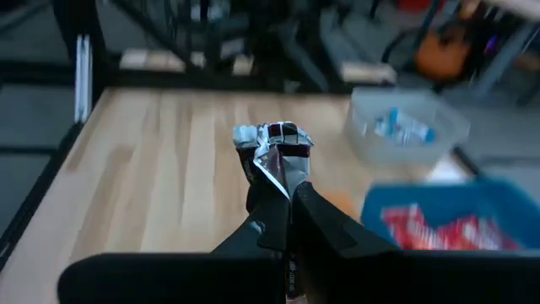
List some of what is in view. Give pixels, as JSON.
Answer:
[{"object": "dark brown-silver wrapped candy", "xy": [276, 150]}]

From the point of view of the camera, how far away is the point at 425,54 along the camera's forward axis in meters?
2.749

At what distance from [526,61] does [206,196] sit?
3.642 m

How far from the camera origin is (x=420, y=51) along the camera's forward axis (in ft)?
9.182

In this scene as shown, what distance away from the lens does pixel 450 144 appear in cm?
50.3

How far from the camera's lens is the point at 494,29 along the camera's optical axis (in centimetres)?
249.0

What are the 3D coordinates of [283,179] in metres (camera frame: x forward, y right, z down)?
(0.100, 0.005, 0.010)

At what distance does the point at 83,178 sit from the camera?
40.5 cm

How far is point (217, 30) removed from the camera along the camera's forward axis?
0.749 feet

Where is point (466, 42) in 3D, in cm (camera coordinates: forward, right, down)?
(256.8, 186.4, -102.1)

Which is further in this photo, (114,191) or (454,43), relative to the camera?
(454,43)

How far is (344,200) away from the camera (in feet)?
1.172

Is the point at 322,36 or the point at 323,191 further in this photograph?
the point at 323,191

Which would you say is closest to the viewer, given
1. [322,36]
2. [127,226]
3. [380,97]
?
[322,36]

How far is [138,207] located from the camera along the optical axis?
38.1 cm

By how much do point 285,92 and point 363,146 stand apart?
24.9 centimetres

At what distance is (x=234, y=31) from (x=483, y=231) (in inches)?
17.62

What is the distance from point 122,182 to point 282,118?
325 mm
